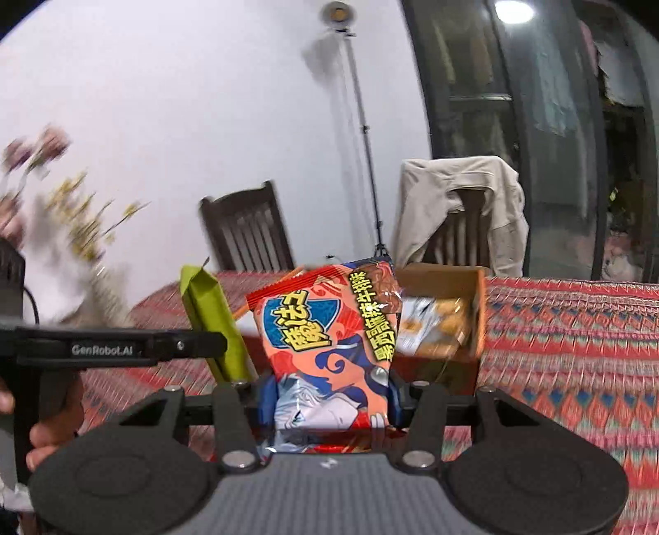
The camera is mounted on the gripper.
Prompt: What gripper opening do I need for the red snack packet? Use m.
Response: 0.055 m, roughly.

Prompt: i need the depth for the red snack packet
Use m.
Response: 0.139 m, roughly.

